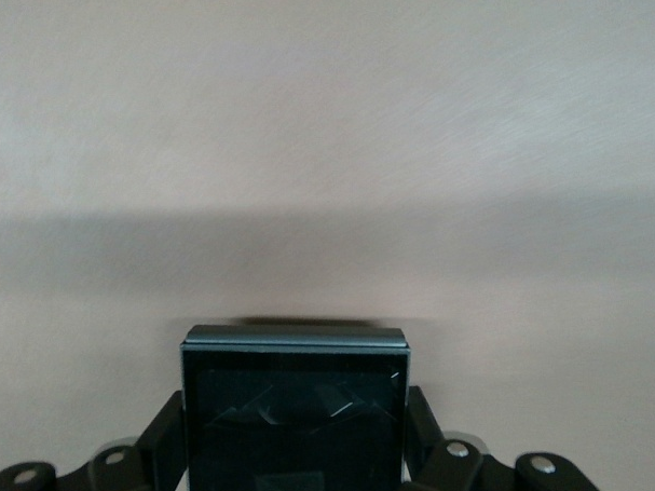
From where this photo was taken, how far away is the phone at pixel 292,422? 0.134 metres
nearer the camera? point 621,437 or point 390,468 point 390,468
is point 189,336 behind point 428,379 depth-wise no
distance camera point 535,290 0.153 metres
